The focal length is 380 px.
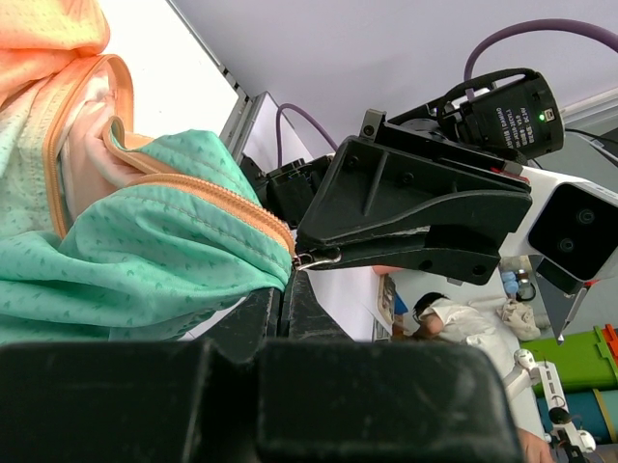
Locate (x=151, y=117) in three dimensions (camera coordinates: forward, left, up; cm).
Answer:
(45.3, 18.1, 14.2)

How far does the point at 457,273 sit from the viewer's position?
0.211m

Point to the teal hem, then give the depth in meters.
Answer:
(145, 259), 0.129 meters

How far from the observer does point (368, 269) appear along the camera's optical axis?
3.056 feet

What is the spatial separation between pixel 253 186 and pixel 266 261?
461 mm

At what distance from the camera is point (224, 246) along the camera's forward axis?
12.2 cm

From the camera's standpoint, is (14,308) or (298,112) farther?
(298,112)

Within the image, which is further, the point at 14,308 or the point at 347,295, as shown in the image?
the point at 347,295

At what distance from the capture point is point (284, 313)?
100mm

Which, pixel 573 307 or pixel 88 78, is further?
pixel 573 307

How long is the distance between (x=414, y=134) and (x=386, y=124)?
0.016m

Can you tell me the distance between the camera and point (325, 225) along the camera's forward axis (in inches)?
6.13

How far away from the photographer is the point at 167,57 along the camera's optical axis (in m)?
0.512

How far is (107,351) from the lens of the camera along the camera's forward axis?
35 millimetres

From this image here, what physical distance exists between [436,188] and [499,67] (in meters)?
0.591

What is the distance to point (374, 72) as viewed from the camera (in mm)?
661

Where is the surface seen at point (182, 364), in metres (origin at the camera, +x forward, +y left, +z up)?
(0.037, 0.012, -0.013)

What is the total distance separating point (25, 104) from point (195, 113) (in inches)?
11.13
